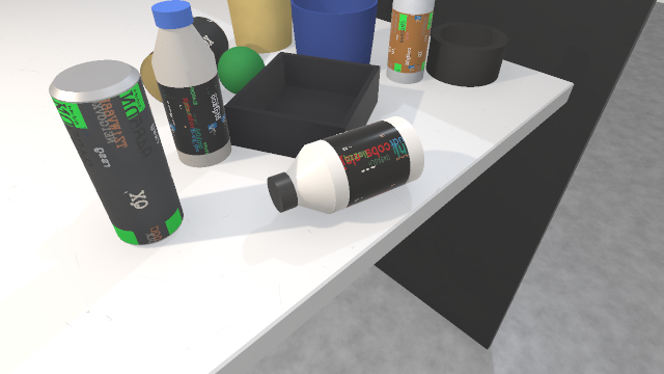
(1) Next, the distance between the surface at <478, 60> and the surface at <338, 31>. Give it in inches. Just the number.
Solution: 7
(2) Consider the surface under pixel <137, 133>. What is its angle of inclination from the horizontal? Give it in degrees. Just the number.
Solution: 90
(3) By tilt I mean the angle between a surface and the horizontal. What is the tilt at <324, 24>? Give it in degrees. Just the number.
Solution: 88
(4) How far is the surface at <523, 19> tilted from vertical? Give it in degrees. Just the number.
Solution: 0
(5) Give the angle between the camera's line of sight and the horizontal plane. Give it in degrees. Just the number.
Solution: 41
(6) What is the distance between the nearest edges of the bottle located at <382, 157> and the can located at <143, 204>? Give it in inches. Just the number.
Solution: 3
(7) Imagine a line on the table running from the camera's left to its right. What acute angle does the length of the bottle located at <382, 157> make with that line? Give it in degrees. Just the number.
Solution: 30
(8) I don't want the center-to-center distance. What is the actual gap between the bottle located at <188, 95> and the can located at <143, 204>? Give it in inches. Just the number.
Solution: 2
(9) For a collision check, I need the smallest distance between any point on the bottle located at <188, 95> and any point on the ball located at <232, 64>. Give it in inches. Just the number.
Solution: 3
